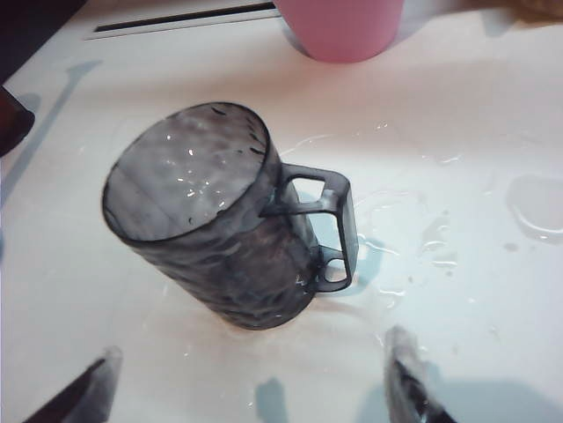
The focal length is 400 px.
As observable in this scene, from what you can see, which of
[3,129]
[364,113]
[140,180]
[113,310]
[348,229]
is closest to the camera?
[348,229]

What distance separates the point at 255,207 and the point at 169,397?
127 millimetres

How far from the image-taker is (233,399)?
0.663ft

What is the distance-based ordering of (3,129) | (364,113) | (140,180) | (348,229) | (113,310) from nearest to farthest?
(348,229), (140,180), (113,310), (364,113), (3,129)

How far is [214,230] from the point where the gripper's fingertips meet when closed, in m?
0.063

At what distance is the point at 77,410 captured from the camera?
0.077 metres

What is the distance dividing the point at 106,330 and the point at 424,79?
278 millimetres

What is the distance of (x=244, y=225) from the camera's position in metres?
0.154

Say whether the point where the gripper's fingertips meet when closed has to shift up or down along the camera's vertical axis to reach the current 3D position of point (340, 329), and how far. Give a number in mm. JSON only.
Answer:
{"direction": "down", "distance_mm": 24}

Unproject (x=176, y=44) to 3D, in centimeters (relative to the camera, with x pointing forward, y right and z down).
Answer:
(46.0, -12.6, -18.9)

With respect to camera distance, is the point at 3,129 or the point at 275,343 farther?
the point at 3,129

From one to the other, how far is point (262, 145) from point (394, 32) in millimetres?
208

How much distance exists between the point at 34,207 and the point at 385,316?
321mm

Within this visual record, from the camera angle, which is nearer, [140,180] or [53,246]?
[140,180]

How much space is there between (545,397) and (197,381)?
0.162 metres

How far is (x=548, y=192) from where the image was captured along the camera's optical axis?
21.4cm

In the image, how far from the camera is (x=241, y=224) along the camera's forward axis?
152 mm

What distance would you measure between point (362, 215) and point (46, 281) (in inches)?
9.28

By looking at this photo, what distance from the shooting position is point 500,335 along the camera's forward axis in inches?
7.13

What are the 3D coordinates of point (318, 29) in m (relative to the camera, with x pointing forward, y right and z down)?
(0.312, 0.024, -0.140)

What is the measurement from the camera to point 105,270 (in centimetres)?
28.4

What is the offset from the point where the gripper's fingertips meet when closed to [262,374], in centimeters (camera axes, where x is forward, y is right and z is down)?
(10.9, -0.3, 4.6)

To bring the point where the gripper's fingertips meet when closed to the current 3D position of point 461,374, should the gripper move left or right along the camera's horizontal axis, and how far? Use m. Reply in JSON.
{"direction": "right", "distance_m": 0.086}

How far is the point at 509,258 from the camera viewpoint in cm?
20.0

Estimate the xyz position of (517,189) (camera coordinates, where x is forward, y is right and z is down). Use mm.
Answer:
(221, 127, -12)

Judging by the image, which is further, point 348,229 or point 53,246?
point 53,246

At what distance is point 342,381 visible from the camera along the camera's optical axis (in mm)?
191
